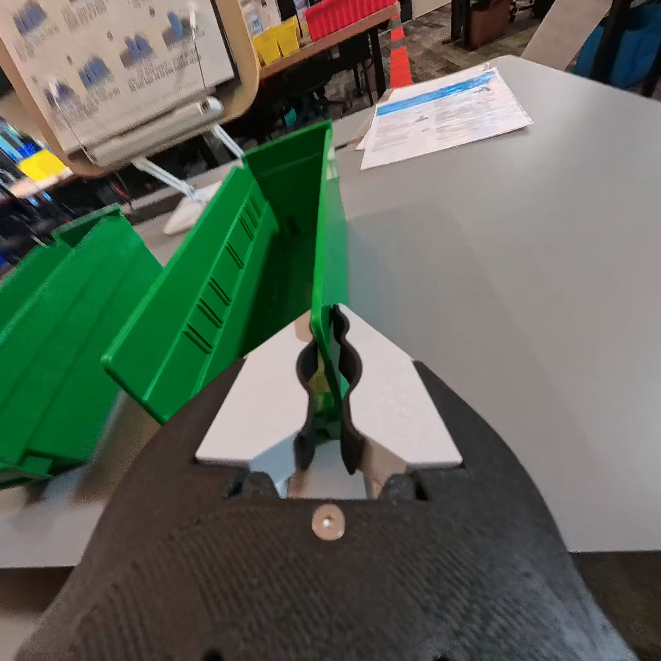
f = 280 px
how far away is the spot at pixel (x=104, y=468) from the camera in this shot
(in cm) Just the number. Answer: 23.2
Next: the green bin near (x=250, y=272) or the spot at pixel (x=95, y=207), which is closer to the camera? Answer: green bin near (x=250, y=272)
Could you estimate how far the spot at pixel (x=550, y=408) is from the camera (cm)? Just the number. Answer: 15.7
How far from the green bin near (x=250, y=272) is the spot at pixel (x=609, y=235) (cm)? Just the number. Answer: 29.3
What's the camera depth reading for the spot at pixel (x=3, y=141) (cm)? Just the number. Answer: 251.5
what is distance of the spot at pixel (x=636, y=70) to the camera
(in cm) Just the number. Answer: 156.2
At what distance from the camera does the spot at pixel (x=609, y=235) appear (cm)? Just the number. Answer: 21.5
